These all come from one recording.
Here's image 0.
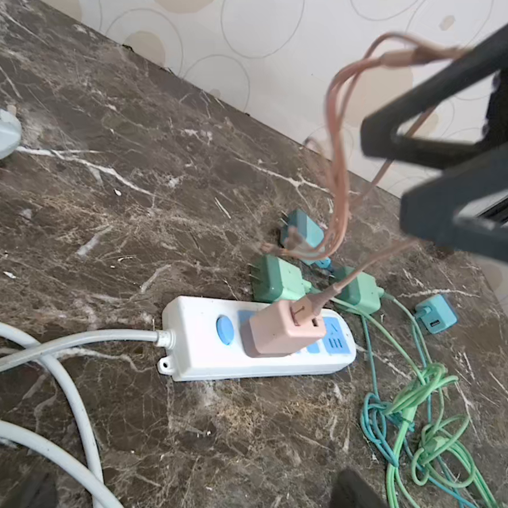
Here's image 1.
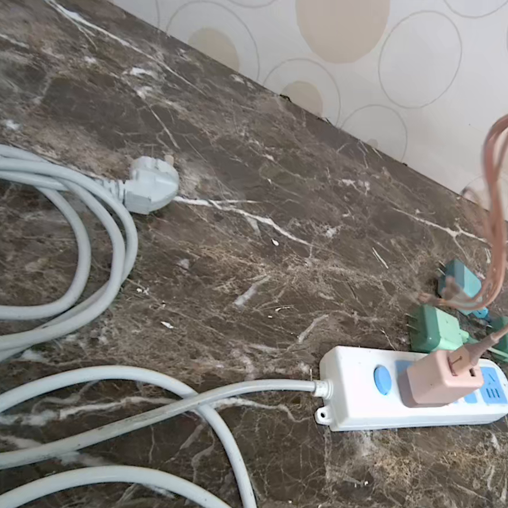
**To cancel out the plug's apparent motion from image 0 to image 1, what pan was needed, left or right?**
right

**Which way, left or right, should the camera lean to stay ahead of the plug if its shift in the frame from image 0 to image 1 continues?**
right

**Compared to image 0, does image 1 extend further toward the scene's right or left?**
left

